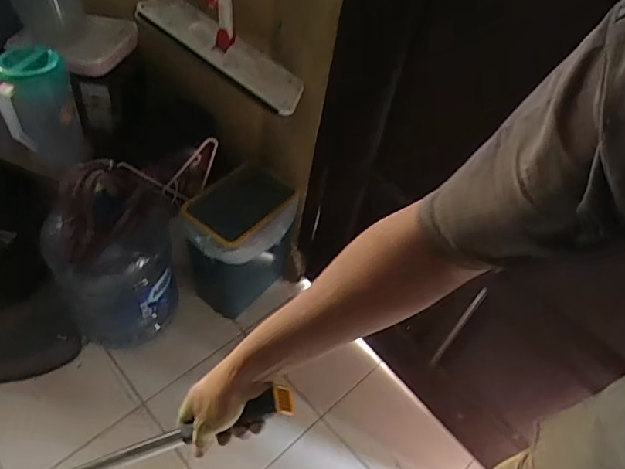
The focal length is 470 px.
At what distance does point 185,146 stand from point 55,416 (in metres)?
0.693

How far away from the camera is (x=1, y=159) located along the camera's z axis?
1022 millimetres

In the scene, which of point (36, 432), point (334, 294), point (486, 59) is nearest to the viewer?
point (334, 294)

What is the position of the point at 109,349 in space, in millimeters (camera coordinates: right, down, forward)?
(-496, 281, 1112)

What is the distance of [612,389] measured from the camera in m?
0.585

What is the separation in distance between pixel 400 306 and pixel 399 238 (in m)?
0.063

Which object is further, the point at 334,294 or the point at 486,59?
the point at 486,59

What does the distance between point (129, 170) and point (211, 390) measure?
74.9cm

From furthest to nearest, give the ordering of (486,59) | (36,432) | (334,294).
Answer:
1. (36,432)
2. (486,59)
3. (334,294)

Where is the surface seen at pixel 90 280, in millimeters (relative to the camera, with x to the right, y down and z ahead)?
(-467, 96, 957)

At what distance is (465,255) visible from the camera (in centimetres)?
34.7

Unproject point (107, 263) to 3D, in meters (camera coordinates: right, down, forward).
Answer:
(-0.429, 0.061, 0.954)

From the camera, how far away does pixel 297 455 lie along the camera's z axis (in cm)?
105.4

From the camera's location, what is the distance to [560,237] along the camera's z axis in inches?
11.88

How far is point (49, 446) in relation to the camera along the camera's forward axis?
39.81 inches

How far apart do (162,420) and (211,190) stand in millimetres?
554

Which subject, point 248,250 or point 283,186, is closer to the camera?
point 248,250

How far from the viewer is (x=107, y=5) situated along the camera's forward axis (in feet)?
3.519

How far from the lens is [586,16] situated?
0.713 meters

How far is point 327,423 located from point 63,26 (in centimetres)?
108.0

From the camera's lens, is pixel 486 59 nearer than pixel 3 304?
Yes

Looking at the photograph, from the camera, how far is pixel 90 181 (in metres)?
0.894

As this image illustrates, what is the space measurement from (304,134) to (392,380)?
63.4 centimetres
